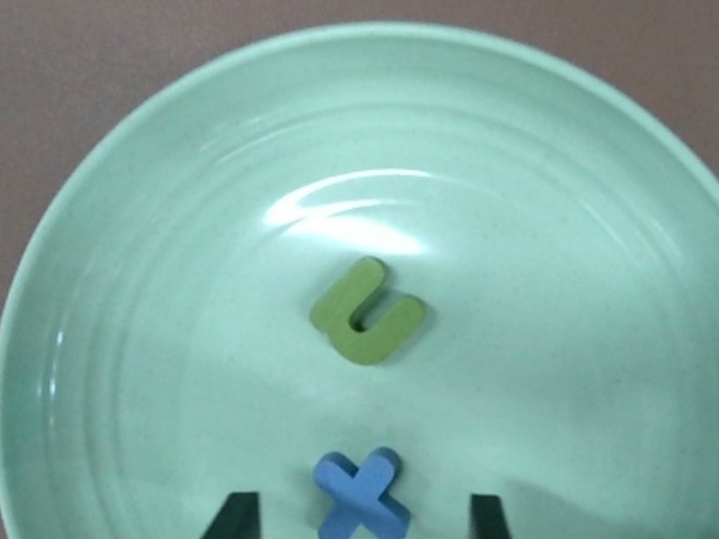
the point at 271,411 z distance from camera (inches)	7.3
the point at 364,479 depth value (inches)	6.9
viewer distance to the point at 688,239 (inches)	6.0
the point at 702,316–the point at 658,102 distance (inches)	2.2
the point at 95,218 depth (inches)	6.9
